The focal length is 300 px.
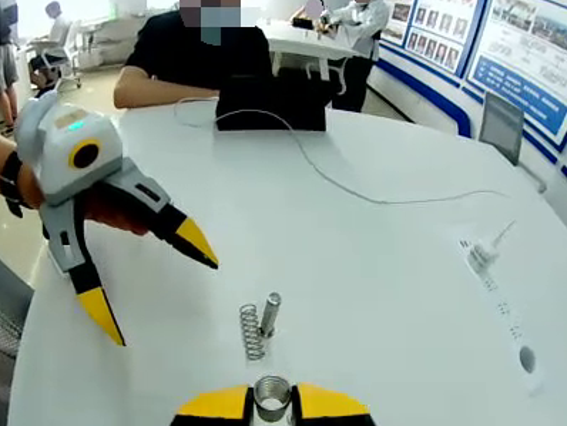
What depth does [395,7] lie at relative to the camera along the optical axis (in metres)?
3.01

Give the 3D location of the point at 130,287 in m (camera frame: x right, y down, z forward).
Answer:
(-0.156, 0.073, 0.271)

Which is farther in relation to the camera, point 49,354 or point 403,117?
point 403,117

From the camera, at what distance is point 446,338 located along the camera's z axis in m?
0.28

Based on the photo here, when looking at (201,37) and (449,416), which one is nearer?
(449,416)

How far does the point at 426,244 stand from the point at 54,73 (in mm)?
4165

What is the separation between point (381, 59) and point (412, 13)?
871mm

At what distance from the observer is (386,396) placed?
0.23 meters

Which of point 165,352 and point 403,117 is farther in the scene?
point 403,117

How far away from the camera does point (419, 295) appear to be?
0.32m

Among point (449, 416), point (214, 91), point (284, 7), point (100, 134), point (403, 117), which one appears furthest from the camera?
point (284, 7)

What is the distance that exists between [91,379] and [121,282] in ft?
0.36

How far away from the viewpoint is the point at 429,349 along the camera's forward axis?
0.878 feet

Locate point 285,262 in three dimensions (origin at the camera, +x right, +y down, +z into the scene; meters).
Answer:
(0.002, 0.055, 0.331)

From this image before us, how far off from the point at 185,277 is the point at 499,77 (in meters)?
2.65

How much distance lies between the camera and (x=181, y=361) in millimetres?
224

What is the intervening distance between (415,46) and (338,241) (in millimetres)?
3428

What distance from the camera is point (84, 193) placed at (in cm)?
21.3

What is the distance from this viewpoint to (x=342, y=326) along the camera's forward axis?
0.913 feet

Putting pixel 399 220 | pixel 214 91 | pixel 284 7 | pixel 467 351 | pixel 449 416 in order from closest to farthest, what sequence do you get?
pixel 449 416
pixel 467 351
pixel 399 220
pixel 214 91
pixel 284 7

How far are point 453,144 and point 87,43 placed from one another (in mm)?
4675

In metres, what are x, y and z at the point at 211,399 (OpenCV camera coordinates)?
(-0.023, 0.059, 0.080)

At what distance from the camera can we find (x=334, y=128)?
2.113ft
